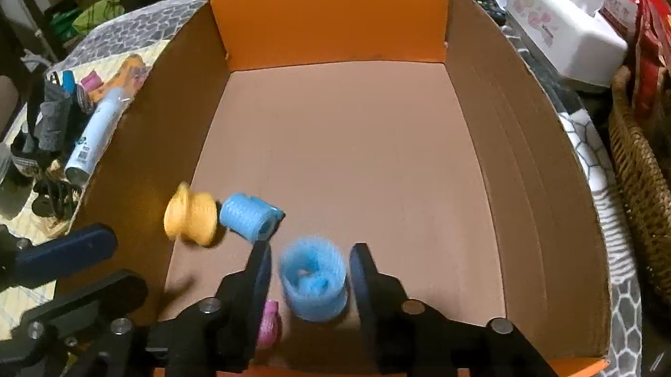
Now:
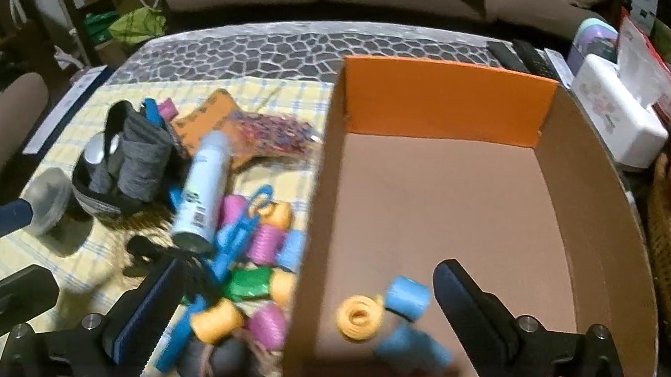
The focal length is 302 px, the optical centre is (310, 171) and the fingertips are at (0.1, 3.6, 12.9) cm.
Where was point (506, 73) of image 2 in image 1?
out of view
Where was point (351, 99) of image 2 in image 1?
[225, 38]
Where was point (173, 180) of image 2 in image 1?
[75, 132]
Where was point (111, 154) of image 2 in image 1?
[38, 121]
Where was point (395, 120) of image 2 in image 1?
[275, 50]
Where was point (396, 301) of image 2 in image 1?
[228, 216]
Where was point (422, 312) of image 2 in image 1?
[253, 230]
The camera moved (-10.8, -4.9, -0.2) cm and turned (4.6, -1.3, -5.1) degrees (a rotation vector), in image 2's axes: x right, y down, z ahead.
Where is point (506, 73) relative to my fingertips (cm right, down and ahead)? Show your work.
Same point in image 1: out of view, so can't triangulate
Depth ≈ 23.4 cm
Right of the camera ≈ 18.9 cm
Down from the camera ≈ -9.5 cm
Offset = (right, down, depth) − fingertips = (18.9, -9.5, 23.4) − (0.1, 3.6, 12.9) = (18.8, -13.1, 10.5) cm
Between the fingers? no
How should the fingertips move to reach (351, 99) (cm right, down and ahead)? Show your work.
Same point in image 1: (225, 38)
Lens distortion: too large to triangulate
Depth ≈ 29.1 cm
Right of the camera ≈ 4.1 cm
Down from the camera ≈ -7.1 cm
Offset = (right, down, depth) − fingertips = (4.1, -7.1, 29.1) − (0.1, 3.6, 12.9) = (4.0, -10.7, 16.2) cm
Between the fingers? no
